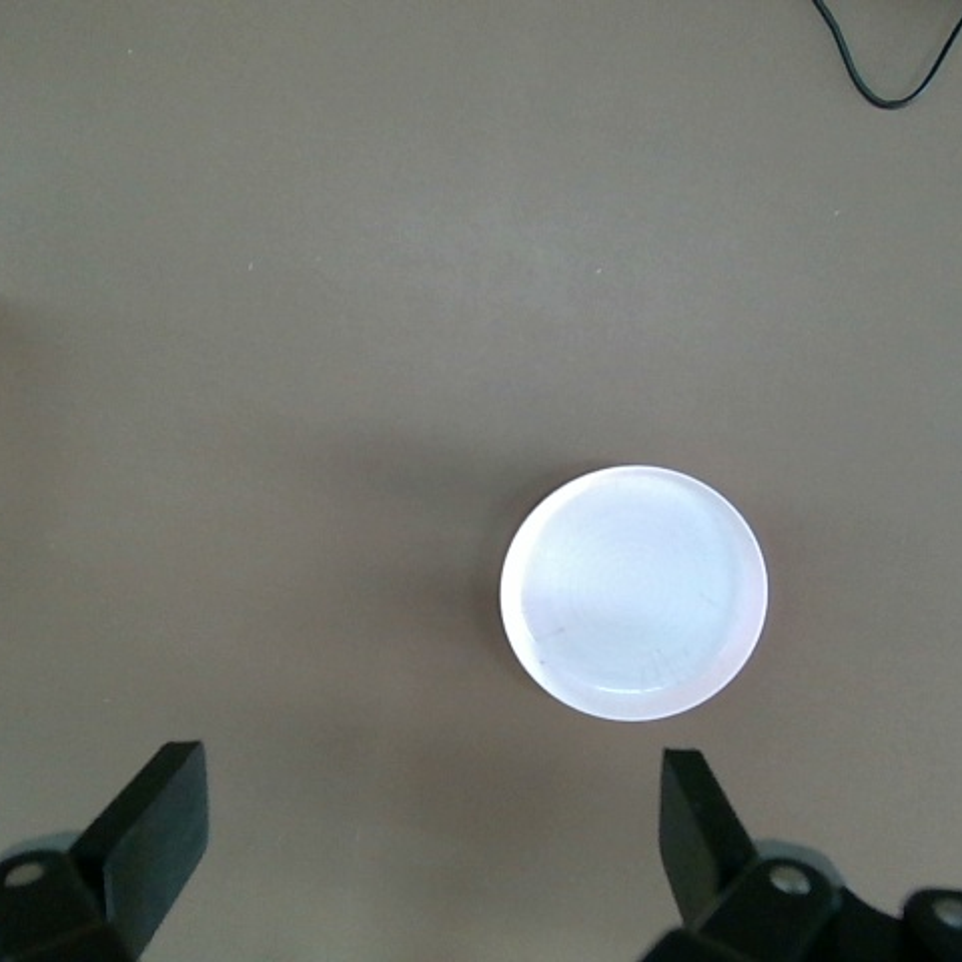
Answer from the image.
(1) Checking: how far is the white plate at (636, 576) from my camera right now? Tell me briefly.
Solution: Estimated at 0.554 m.
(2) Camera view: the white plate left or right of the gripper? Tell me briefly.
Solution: Easy: right.
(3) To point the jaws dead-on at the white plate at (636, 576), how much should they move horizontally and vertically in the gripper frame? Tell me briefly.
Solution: Shift 0.117 m to the right and 0.051 m down.
